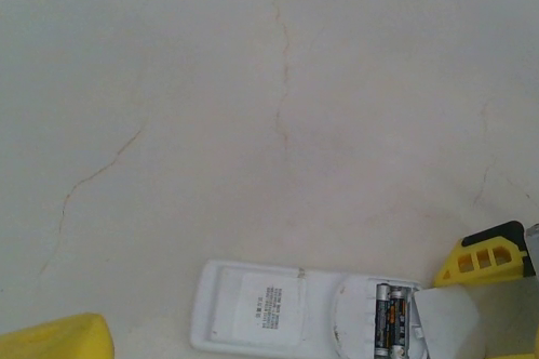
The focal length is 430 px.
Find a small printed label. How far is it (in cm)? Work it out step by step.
Location: (268, 317)
Opposite edges: (266, 343), (273, 276)
Size in pixels = √((273 − 266)² + (343 − 276)²) = 67 px
True size ≈ 4.1 cm
Distance = focal length × true size ÷ size in pixels = 430 × 4.1 ÷ 67 = 26.3 cm
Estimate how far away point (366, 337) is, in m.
0.253
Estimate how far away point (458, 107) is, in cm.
34.7
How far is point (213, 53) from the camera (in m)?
0.349
